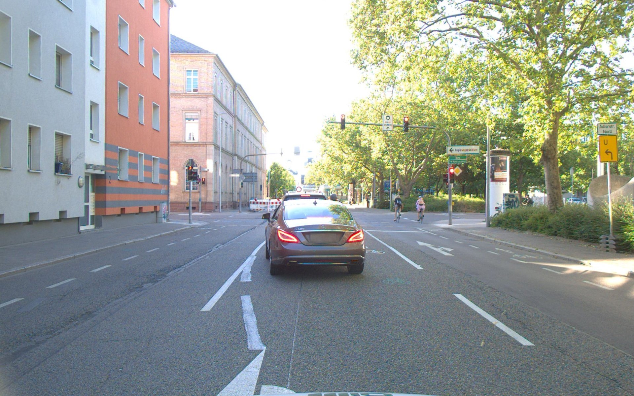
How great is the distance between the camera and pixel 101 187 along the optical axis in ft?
71.9

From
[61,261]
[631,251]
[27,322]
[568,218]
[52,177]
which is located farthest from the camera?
[568,218]

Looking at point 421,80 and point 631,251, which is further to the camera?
point 421,80

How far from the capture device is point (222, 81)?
175 feet

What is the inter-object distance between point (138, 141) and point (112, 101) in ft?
12.0

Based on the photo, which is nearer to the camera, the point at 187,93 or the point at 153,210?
the point at 153,210

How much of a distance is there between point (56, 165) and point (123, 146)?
249 inches

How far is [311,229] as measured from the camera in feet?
31.7

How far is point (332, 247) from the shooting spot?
966 centimetres

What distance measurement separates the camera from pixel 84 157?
19.6 metres

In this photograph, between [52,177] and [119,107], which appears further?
[119,107]

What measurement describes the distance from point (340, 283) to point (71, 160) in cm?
1328

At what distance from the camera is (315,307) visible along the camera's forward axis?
296 inches

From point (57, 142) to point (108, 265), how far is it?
799cm

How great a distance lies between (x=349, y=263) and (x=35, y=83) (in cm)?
1186

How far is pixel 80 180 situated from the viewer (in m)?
19.3

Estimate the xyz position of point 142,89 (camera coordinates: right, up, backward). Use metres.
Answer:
(-8.90, 4.99, -26.42)

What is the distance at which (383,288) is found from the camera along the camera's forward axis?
899 centimetres

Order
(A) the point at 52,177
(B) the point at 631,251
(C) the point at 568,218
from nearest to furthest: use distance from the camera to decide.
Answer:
(B) the point at 631,251
(A) the point at 52,177
(C) the point at 568,218

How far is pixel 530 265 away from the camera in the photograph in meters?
12.5

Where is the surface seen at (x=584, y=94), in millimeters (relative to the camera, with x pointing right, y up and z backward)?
(10296, 3743, -20882)

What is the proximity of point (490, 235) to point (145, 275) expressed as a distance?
595 inches

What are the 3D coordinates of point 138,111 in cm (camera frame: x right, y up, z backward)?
(-889, 386, -2583)
